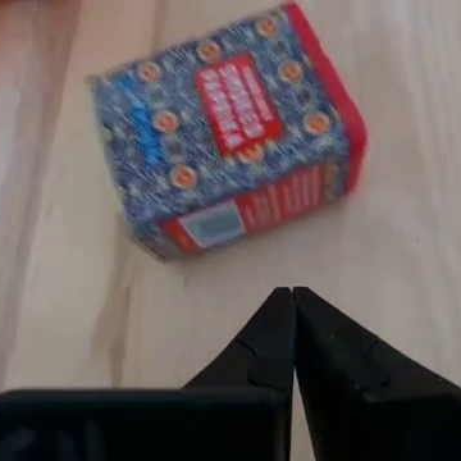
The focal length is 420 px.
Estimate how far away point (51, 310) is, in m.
0.166
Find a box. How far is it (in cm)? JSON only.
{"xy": [228, 128], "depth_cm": 13.4}
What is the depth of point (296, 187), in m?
0.139
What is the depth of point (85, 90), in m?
0.200
